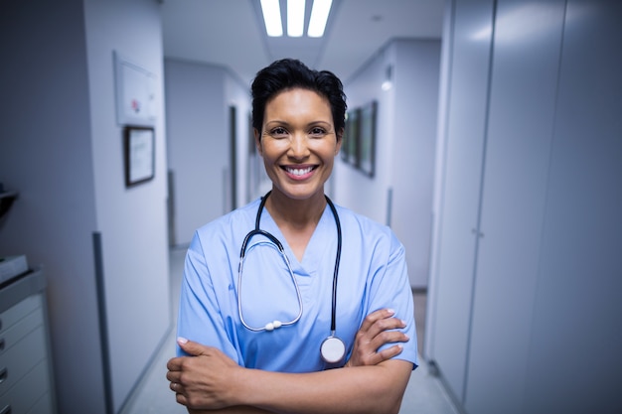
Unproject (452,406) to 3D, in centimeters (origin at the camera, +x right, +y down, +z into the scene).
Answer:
(73, 102, 194)

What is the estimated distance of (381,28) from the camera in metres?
2.95

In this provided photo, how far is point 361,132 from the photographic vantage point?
15.7 feet

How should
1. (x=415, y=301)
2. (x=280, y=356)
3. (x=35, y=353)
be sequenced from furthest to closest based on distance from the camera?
(x=415, y=301), (x=35, y=353), (x=280, y=356)

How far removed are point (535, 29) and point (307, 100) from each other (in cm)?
94

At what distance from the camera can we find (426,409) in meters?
1.92

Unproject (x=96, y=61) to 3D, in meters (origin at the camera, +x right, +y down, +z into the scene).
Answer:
(-0.88, -0.60, 1.56)

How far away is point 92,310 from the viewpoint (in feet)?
5.42

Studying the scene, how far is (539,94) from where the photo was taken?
4.16 ft

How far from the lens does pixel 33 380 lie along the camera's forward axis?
143 cm

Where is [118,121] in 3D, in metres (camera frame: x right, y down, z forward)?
(-0.90, -0.40, 1.77)

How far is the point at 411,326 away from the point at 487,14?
56.4 inches

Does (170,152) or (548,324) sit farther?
(170,152)

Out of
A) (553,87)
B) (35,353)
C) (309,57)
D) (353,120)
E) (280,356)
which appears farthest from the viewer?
(353,120)

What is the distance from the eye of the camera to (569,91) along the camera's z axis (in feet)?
3.66

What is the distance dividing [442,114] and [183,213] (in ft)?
11.0

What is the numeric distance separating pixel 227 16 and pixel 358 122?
104 inches

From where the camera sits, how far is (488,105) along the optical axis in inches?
64.1

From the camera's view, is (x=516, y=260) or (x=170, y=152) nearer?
(x=516, y=260)

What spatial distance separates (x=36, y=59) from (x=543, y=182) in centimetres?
193

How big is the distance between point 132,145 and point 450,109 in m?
1.67

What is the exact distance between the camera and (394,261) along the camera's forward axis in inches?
38.6

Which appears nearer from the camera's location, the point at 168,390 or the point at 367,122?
the point at 168,390
